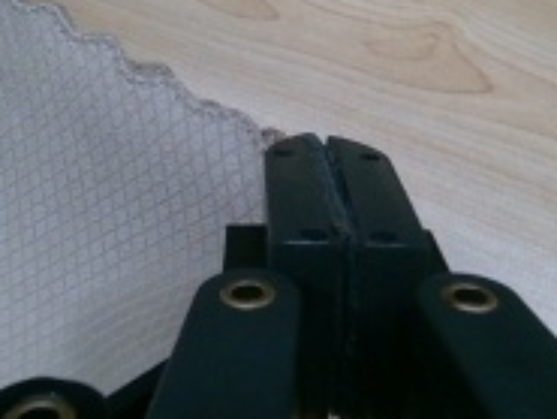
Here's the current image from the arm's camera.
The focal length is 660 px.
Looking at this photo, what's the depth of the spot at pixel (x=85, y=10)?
Roughly 8.1 inches.
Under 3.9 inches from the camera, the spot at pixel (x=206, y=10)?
Nope
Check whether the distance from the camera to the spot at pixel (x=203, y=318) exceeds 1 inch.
Yep
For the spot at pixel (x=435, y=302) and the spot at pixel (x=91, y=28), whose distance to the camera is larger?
Farther: the spot at pixel (x=91, y=28)
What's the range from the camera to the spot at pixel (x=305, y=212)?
That's 3.4 inches.
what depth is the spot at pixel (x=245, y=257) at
Approximately 3.4 inches.
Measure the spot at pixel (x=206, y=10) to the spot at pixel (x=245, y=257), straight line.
Approximately 5.4 inches.
